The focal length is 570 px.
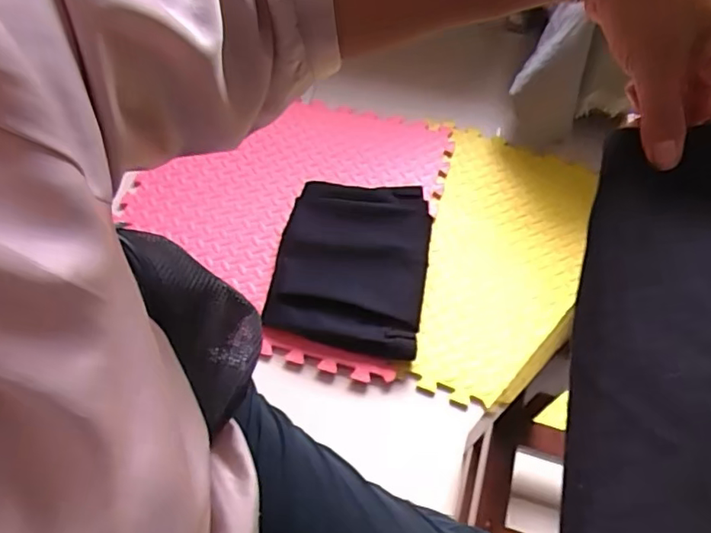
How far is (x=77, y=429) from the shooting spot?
0.215 m

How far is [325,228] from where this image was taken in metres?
1.110

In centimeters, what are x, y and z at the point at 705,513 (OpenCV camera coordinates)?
(13.8, 9.8, 22.7)

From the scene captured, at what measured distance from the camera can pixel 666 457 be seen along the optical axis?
237mm

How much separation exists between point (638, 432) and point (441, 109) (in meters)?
1.135

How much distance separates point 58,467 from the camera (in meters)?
0.215

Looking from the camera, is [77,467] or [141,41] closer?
[77,467]

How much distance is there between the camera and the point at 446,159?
126.3 centimetres

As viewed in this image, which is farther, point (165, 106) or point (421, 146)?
point (421, 146)

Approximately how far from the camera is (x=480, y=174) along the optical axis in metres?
1.254

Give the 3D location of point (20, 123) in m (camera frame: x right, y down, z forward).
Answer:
(-0.111, -0.047, 0.190)

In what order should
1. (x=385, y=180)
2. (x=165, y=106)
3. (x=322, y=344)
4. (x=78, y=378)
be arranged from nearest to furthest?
(x=78, y=378) < (x=165, y=106) < (x=322, y=344) < (x=385, y=180)

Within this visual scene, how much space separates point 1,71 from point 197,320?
0.880 ft

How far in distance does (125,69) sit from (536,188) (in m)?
1.102

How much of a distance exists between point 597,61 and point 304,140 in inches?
24.88

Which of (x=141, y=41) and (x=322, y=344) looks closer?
(x=141, y=41)

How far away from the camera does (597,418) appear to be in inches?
9.95

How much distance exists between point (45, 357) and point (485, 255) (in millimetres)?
1000

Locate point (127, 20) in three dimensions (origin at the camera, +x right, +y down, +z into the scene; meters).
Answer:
(-0.099, -0.107, 0.250)

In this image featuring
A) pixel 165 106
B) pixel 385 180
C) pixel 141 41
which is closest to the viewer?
pixel 141 41

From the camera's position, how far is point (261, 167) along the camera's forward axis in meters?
1.247

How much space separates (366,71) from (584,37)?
16.89 inches

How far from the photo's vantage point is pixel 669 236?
0.958 feet
